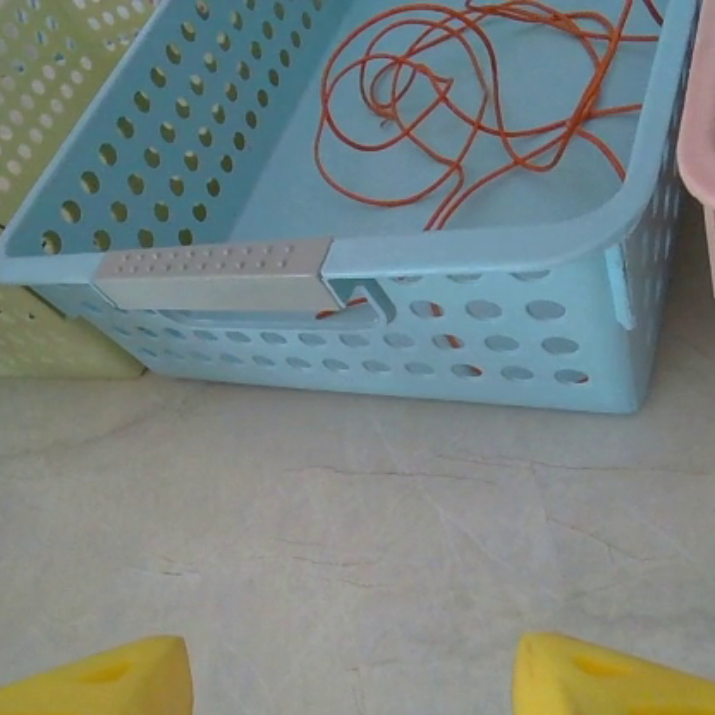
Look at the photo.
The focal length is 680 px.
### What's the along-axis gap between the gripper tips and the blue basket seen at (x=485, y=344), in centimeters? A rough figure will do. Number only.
10

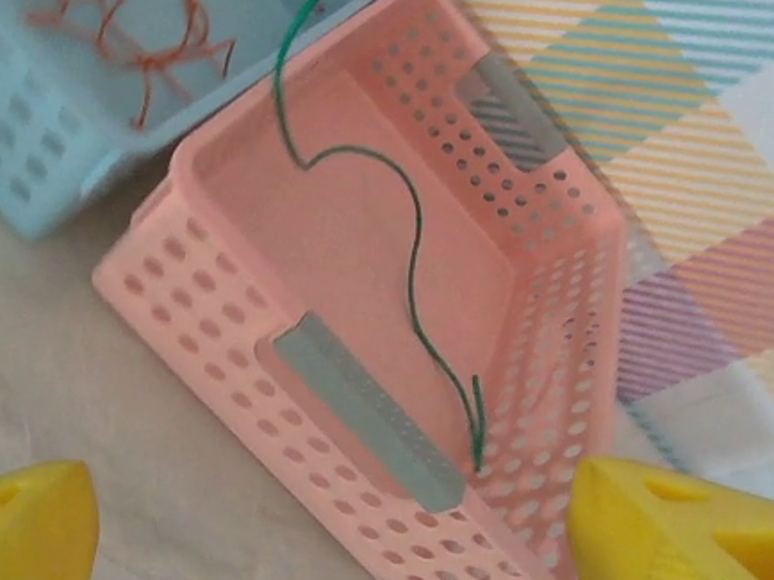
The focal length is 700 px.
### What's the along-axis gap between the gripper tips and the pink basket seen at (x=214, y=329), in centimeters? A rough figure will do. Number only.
14

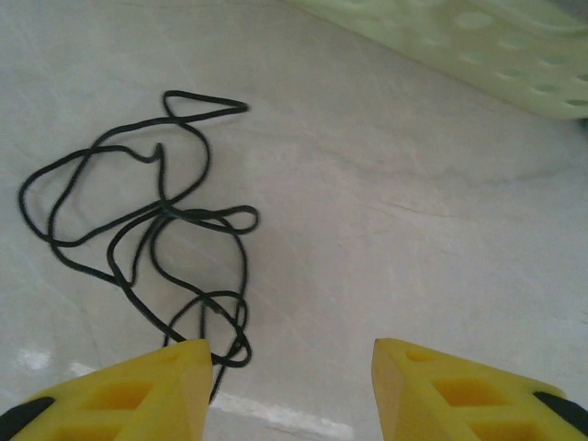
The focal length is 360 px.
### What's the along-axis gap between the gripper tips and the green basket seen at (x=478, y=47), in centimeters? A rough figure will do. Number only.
5

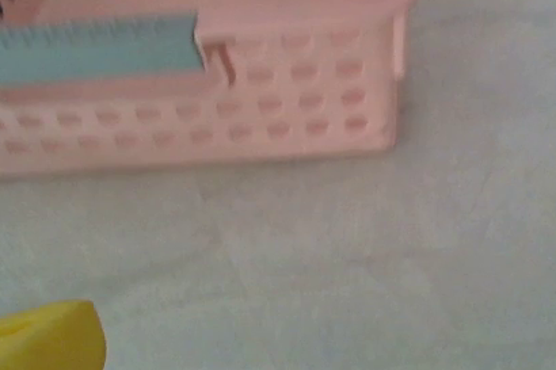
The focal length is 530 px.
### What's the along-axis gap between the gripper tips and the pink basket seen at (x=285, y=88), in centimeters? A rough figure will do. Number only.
10

